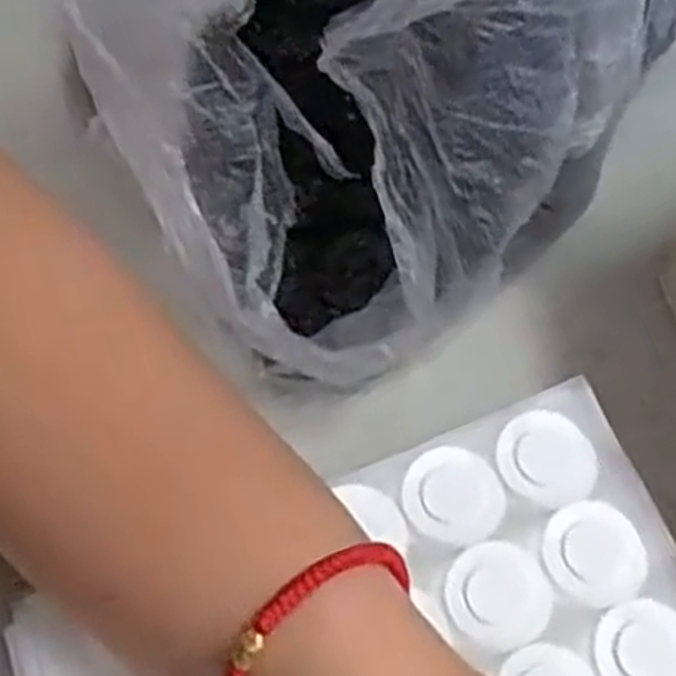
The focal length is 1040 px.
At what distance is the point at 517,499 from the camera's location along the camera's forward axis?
28.8cm

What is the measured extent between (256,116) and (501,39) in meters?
0.085

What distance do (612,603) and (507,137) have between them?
0.415 feet

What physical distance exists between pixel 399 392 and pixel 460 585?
0.242 ft

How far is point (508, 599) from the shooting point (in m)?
0.275

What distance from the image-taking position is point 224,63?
297mm

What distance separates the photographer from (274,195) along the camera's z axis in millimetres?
315

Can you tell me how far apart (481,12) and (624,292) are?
13.2 centimetres

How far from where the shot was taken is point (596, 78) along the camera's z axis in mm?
285

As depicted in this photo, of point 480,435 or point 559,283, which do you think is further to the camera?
point 559,283

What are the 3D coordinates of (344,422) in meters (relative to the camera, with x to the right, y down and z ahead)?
(0.003, 0.026, 0.330)

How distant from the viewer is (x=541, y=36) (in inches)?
10.06

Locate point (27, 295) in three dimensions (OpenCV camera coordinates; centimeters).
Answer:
(-8.4, -1.2, 29.4)

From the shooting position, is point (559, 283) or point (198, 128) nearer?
point (198, 128)

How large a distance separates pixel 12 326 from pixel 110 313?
0.029 meters

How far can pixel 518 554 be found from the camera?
0.281 m

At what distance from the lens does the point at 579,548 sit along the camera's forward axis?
281 millimetres

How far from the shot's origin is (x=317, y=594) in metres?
0.209

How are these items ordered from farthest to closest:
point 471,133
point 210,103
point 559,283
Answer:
point 559,283 > point 210,103 > point 471,133

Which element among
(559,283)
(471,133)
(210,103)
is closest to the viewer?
(471,133)

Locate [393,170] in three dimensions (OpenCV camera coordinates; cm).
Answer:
(1.7, -4.9, 30.0)

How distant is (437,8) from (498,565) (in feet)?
0.477
